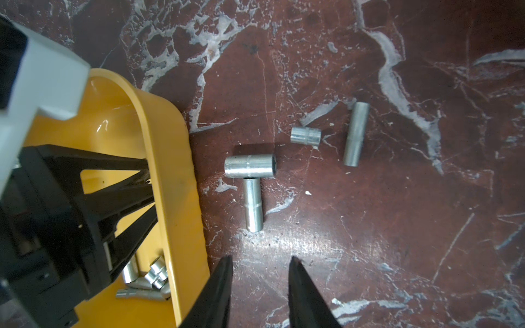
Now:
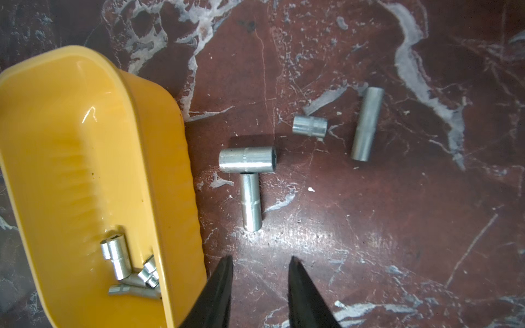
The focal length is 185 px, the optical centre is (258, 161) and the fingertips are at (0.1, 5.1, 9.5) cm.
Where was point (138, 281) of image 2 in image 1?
[145, 283]
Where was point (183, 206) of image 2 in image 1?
[189, 210]
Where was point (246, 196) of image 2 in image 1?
[249, 199]
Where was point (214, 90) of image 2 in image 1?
[220, 104]
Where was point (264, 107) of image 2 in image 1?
[264, 119]
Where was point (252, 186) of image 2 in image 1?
[254, 190]
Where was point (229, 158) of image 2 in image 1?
[233, 165]
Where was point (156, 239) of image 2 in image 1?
[166, 241]
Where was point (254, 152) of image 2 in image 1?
[256, 159]
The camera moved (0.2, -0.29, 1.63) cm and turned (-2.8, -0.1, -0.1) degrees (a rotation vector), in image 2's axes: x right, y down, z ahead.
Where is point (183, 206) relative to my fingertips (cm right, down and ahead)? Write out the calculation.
Same point in image 1: (189, 210)
Lens distortion: small
With the camera's turn undone = (189, 210) rotated by (2.8, 0.1, 0.1) degrees = (190, 200)
Parallax in x = 190 - 183 = 7 px, too small to triangulate
Estimated depth: about 16.1 cm
Right of the camera: about -6.5 cm
Down from the camera: about 3.7 cm
Offset = (right, down, depth) - fingertips = (-6.5, 3.7, 16.1) - (0.1, 5.1, 9.5) = (-6.6, -1.4, 6.6) cm
Between the fingers? no
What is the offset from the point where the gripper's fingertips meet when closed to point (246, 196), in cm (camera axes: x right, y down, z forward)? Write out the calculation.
Same point in image 1: (249, 199)
Lens distortion: small
With the camera's turn undone = (249, 199) rotated by (2.8, 0.1, 0.1) degrees = (249, 190)
Parallax in y = 190 - 196 = -6 px, too small to triangulate
Estimated depth: about 15.8 cm
Right of the camera: about -1.0 cm
Down from the camera: about 2.8 cm
Offset = (right, down, depth) - fingertips = (-1.0, 2.8, 15.8) - (0.1, 5.1, 9.5) = (-1.1, -2.3, 6.3) cm
Between the fingers? no
